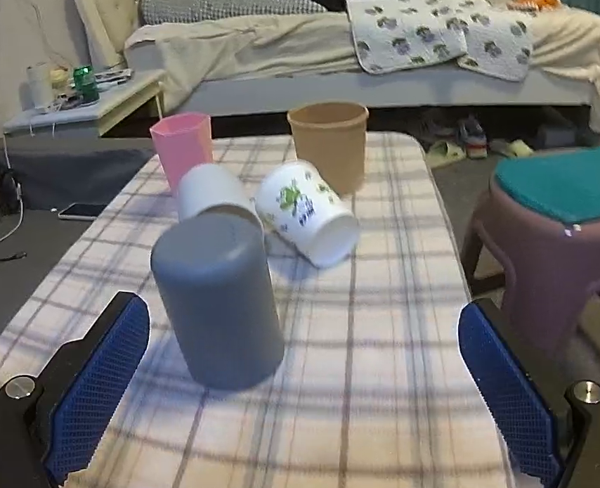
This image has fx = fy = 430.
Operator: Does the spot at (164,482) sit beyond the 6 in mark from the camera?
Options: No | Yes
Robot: Yes
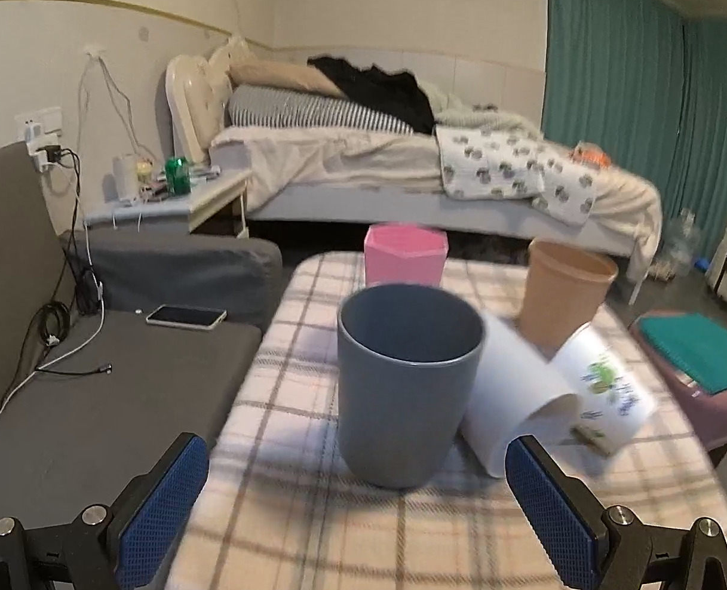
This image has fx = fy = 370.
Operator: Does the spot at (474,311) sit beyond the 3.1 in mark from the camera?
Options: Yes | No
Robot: Yes
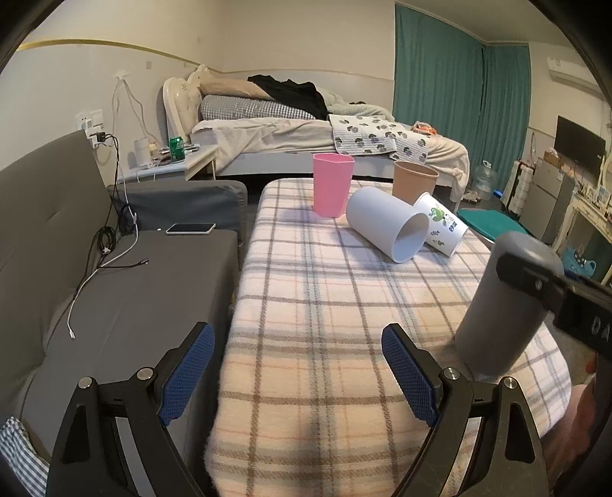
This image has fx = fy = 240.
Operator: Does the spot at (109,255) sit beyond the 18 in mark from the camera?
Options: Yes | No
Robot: Yes
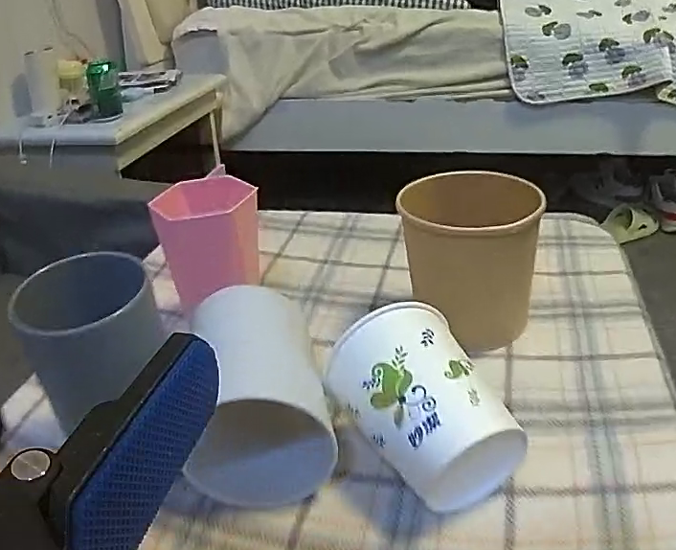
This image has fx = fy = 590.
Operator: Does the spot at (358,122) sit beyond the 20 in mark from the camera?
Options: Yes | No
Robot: Yes
